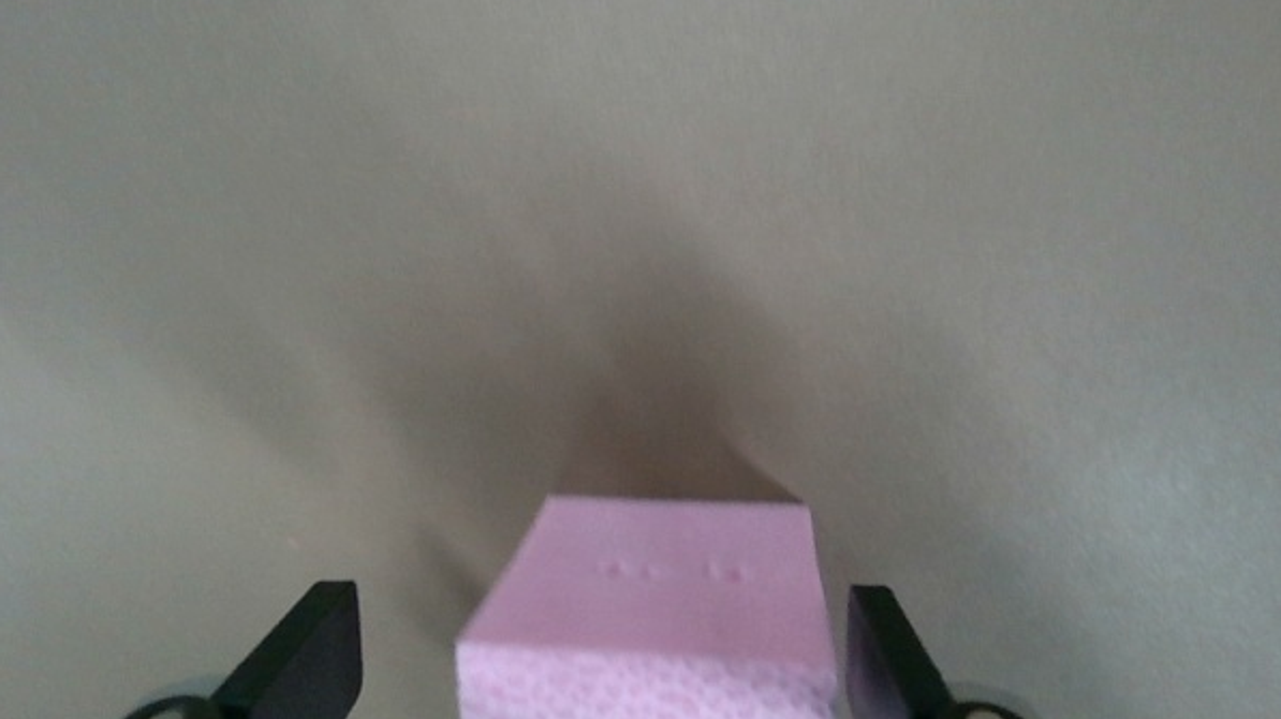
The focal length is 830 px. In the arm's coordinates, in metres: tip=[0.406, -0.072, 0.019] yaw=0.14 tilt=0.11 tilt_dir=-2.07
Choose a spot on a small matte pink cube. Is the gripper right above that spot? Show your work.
Small matte pink cube: at (644, 662)
Going straight down, the gripper lands at: (602, 632)
Offset right in the image ≈ 0.011 m
Offset up in the image ≈ 0.015 m (as if seen from straight overhead; perspective puts the point's pixel below the landing spot)
Image right, in the arm's axes = (cos(yaw), sin(yaw)) = (cos(0.14), sin(0.14)) = (0.990, 0.140)
Image up, in the arm's axes = (-sin(yaw), cos(yaw)) = (-0.140, 0.990)
Move = offset right · image right + offset up · image up = 0.011 · (0.990, 0.140) + 0.015 · (-0.140, 0.990) = (0.009, 0.016) m
Target = tip + move = (0.406, -0.072) + (0.009, 0.016) = (0.415, -0.056) m
Distance to move = √(0.009² + 0.016²) = 0.018 m
Lined up (within 0.02 m)? 0.018 < 0.02, so yes
